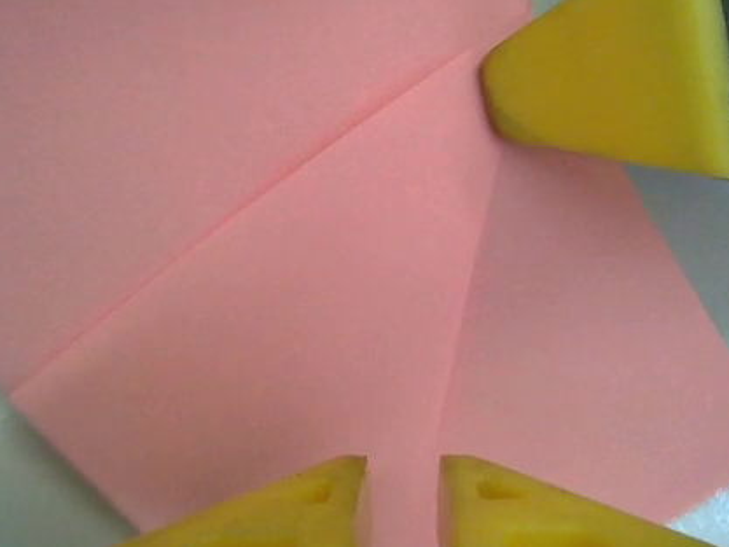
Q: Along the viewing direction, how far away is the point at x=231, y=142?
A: It's 106 millimeters away.
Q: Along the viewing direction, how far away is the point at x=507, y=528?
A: It's 71 millimeters away.
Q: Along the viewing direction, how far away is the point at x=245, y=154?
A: It's 107 millimeters away.
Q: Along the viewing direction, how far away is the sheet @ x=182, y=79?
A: It's 100 millimeters away.
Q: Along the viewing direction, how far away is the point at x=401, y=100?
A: It's 122 millimeters away.
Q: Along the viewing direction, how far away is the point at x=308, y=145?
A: It's 113 millimeters away.
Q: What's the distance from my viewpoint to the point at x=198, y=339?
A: About 106 millimeters.
